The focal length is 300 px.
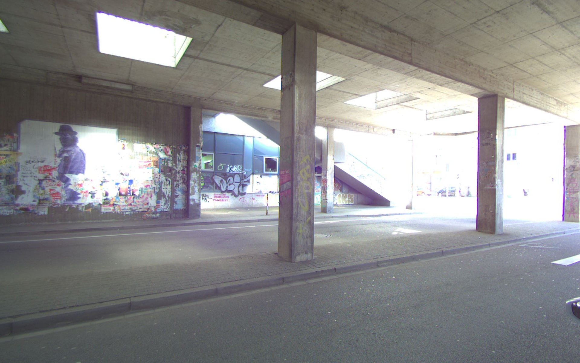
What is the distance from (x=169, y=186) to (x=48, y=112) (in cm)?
448

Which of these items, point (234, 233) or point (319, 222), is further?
point (319, 222)

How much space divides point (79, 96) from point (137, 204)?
414 centimetres

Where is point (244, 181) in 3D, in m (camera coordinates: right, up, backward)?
(-2.78, 0.11, -17.43)

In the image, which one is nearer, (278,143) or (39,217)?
(278,143)

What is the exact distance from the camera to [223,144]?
1670 cm

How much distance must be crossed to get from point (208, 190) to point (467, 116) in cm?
1390

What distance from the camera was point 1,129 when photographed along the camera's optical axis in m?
9.38

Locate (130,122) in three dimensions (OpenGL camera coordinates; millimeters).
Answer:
(-6111, 2222, -11264)

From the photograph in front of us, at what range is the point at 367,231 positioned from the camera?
30.3 ft

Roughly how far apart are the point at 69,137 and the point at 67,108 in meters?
0.96

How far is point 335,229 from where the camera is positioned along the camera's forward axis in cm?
963

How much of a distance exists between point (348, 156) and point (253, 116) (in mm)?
7523

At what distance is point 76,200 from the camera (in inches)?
410

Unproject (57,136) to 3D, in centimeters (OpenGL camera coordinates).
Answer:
(-798, 154, -1012)

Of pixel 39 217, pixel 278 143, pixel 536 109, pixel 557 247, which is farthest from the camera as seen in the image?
pixel 536 109

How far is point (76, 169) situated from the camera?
1042 cm

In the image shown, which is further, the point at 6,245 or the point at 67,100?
the point at 67,100

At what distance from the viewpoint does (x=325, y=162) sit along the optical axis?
15.9 meters

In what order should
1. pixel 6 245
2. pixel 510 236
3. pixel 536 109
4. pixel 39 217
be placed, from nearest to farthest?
1. pixel 6 245
2. pixel 510 236
3. pixel 39 217
4. pixel 536 109

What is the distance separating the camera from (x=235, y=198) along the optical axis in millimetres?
17110

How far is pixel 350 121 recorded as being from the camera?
16790mm

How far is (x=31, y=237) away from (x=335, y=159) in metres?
13.4
